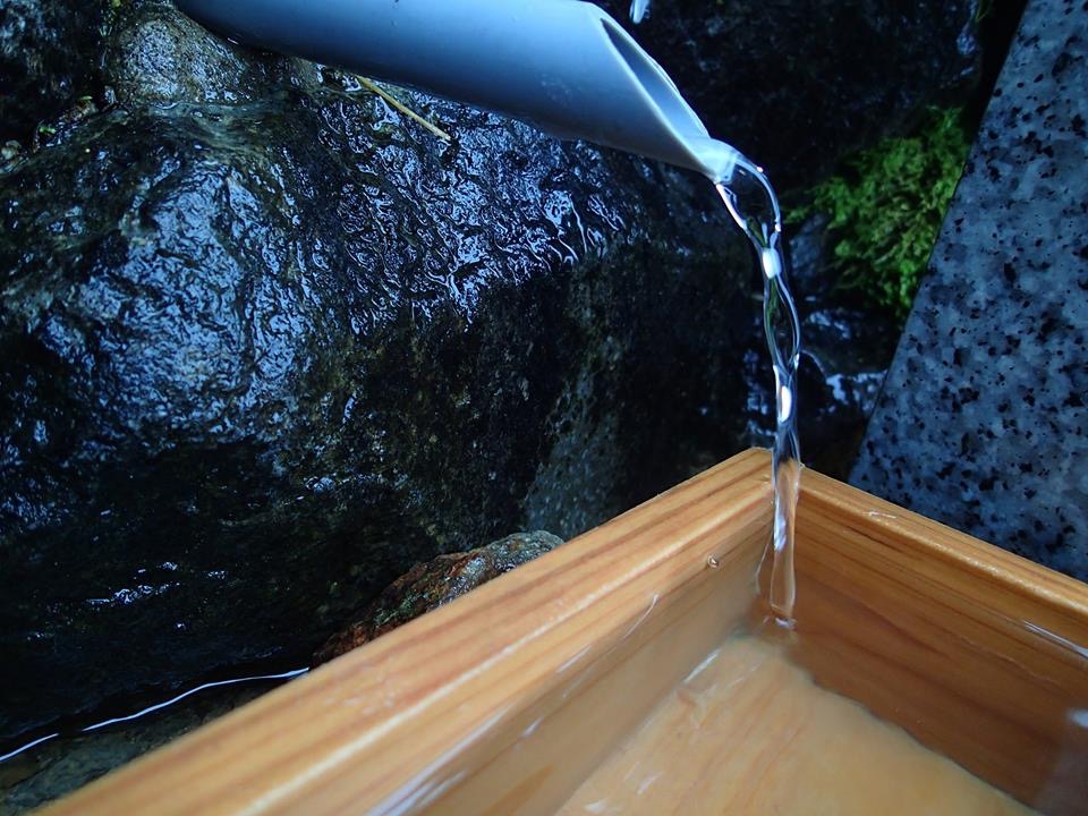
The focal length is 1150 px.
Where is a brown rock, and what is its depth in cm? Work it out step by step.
Location: (436, 587)
Opposite edges: (314, 655), (550, 533)
Apparent span = √((550 - 314)² + (655 - 533)²) = 266 px
Physical span ≈ 11.7 cm
Distance = focal length × physical span / apparent span = 1150 × 11.7 / 266 = 50.6 cm
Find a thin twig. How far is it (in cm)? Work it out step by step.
Location: (404, 108)
Opposite edges: (356, 76), (451, 141)
Apparent span = √((451 - 356)² + (141 - 76)²) = 115 px
Physical span ≈ 5.5 cm
Distance = focal length × physical span / apparent span = 1150 × 5.5 / 115 = 55.0 cm
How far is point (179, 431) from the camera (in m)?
0.441
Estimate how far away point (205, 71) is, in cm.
52.2
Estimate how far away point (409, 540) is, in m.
0.523
